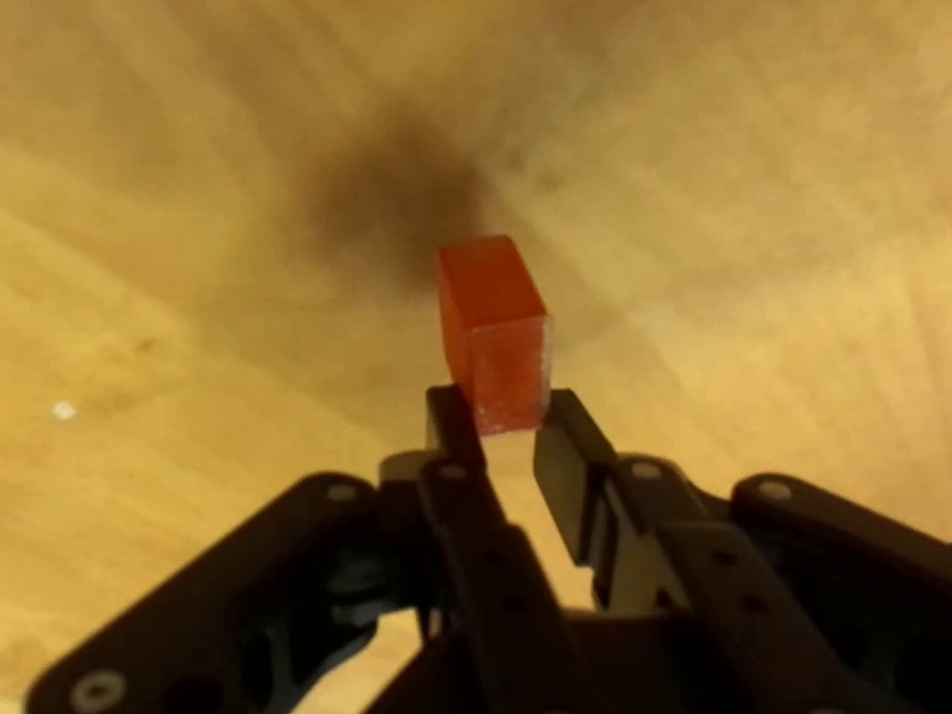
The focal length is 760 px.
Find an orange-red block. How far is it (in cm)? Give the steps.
Pixel: (506, 364)
Endpoints: (483, 237), (510, 431)
Size in the image = √((510 - 483)² + (431 - 237)²) = 196 px
Real size ≈ 4.1 cm
Distance from the camera = focal length × real size / size in the image = 760 × 4.1 / 196 = 15.9 cm
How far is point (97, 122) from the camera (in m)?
0.15
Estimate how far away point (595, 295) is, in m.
0.20
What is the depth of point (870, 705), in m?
0.07
